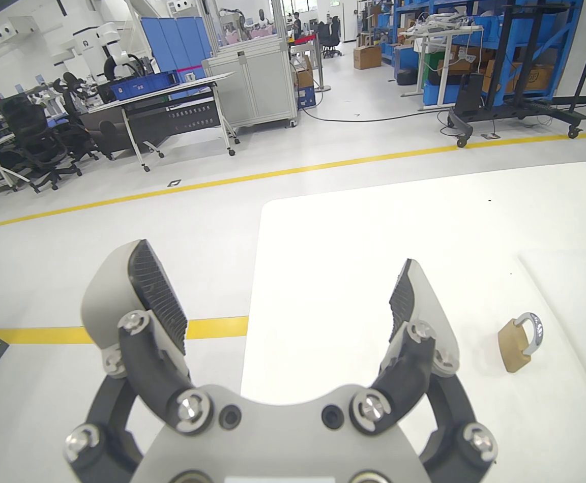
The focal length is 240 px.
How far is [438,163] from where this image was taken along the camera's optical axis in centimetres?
191.9

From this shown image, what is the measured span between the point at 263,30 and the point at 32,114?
10.334ft

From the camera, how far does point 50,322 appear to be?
4.544ft

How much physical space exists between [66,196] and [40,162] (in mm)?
933

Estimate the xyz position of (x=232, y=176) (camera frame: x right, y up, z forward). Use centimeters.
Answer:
(-58.4, 62.9, 235.8)

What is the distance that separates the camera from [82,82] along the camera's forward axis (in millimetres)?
3119

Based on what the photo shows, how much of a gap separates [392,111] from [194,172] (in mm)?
2423

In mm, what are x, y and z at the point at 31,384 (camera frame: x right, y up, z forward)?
(-1356, -740, 1092)

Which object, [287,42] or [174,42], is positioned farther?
[174,42]

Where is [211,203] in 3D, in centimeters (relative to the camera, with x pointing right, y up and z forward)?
(-68.8, 32.2, 205.2)

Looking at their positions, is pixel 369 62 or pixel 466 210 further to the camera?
pixel 369 62

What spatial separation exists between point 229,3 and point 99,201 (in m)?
2.594

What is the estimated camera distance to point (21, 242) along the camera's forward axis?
7.080 ft

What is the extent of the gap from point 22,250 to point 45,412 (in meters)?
1.879

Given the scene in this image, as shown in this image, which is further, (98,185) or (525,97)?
(98,185)

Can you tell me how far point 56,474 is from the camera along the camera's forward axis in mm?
807

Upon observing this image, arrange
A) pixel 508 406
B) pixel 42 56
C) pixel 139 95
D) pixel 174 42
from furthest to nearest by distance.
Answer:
pixel 174 42 > pixel 42 56 > pixel 139 95 > pixel 508 406

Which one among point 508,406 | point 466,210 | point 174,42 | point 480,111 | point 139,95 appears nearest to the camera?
point 508,406

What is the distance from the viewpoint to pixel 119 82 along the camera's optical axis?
244.2cm

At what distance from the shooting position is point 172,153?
3119mm

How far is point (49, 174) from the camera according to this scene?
3154 millimetres

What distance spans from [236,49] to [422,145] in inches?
88.44

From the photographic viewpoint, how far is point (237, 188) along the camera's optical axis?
7.075 feet
